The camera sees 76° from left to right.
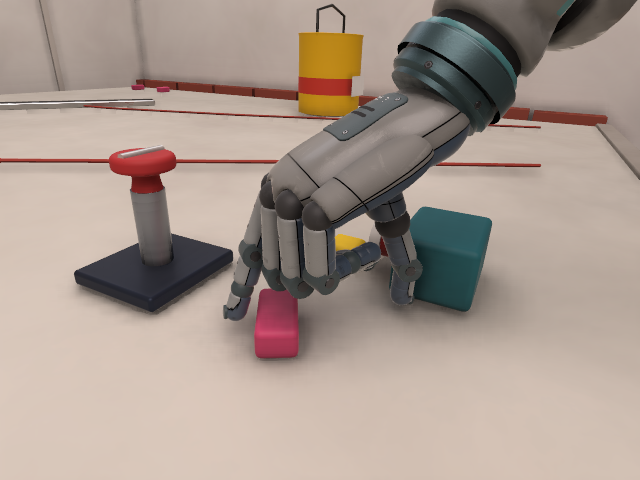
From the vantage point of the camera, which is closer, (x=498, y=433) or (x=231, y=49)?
(x=498, y=433)

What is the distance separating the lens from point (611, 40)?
4.174 ft

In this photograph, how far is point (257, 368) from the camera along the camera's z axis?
9.24 inches

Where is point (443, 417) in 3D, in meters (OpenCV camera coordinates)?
(0.063, 0.090, 0.207)

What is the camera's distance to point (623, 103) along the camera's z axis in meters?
1.314

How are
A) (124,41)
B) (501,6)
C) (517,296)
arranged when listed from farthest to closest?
(124,41)
(517,296)
(501,6)

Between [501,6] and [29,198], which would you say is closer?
[501,6]

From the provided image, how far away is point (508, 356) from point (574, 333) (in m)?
0.061

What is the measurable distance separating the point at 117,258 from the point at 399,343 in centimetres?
22.5

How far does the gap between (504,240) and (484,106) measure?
0.253m

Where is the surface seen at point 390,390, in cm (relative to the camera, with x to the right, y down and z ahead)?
(3.8, 8.2, 22.2)

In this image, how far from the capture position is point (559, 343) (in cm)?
26.4

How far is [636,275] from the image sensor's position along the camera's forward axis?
35.4cm

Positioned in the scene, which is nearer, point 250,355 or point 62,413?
point 62,413

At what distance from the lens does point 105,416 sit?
0.201 meters

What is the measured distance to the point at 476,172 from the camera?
66.1 centimetres

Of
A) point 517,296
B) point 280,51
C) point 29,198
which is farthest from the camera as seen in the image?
point 280,51

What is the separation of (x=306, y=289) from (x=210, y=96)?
1598 mm

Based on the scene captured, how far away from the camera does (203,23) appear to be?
6.229ft

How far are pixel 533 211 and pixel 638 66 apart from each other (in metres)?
1.172

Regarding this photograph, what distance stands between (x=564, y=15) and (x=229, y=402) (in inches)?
9.80

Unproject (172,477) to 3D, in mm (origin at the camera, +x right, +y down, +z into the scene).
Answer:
(-63, 101, 173)

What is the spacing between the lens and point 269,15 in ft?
5.713
